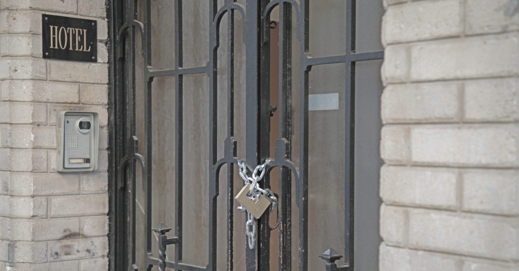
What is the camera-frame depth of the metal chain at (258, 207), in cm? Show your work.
Edge pixels: (243, 158), (253, 248)
Physical size parallel to the image plane ~ 25.3 cm
Apparent size = sqrt((253 - 243)**2 + (248 - 158)**2) = 91 px
Focal length ~ 1400 px
Distance = focal length * physical size / apparent size = 1400 * 25.3 / 91 = 389.2 cm
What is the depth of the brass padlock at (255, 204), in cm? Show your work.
Edge pixels: (240, 190), (264, 211)
Physical size parallel to the image plane ~ 8.9 cm
Apparent size = sqrt((264 - 240)**2 + (211 - 190)**2) = 32 px
Distance = focal length * physical size / apparent size = 1400 * 8.9 / 32 = 389.4 cm
